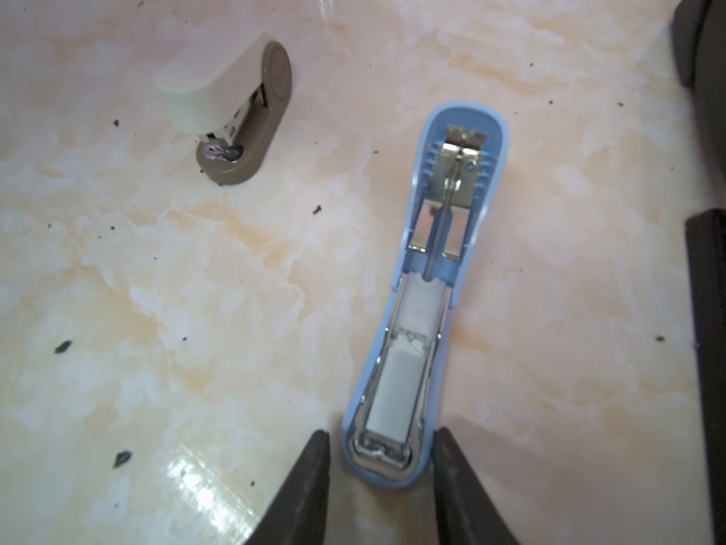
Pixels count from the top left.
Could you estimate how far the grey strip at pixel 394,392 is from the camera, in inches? around 3.7 inches
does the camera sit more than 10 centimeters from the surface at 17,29 yes
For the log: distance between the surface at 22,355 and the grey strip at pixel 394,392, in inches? around 5.5 inches
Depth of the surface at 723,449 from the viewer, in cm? around 8.6 centimeters
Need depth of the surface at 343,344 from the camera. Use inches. around 4.4 inches
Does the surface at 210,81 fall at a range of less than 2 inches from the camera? no
